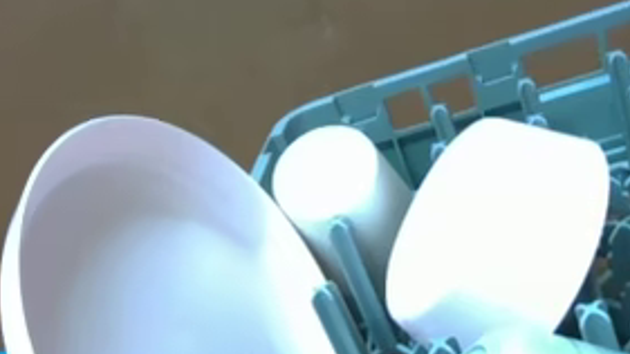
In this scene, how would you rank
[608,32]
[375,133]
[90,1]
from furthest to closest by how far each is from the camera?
[90,1] > [375,133] > [608,32]

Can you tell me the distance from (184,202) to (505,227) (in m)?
0.145

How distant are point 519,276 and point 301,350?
128 millimetres

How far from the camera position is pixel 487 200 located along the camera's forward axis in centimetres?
28.5

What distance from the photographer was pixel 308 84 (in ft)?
2.100

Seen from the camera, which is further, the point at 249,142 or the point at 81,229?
the point at 249,142

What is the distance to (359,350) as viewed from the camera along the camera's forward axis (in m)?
0.317

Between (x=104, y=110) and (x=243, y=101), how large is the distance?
0.133m

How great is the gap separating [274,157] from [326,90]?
0.194 m

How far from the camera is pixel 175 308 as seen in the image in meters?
0.319

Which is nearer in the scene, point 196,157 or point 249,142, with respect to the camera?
point 196,157

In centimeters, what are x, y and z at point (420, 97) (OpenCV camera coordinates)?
(7.2, -5.4, 48.9)

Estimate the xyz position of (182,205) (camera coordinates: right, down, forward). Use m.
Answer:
(-0.059, 0.012, 0.334)

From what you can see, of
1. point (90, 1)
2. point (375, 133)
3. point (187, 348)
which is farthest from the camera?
point (90, 1)

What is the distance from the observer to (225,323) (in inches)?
13.18

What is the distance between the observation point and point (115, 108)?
2.241 feet

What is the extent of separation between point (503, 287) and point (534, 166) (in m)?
0.053

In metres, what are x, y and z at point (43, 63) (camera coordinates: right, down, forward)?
(-0.243, -0.102, 0.670)

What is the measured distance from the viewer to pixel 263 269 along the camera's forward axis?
1.184 ft

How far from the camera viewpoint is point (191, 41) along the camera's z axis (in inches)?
25.07

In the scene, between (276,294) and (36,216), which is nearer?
(36,216)

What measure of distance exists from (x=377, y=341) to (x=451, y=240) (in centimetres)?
11.2

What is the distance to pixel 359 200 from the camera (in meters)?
0.362
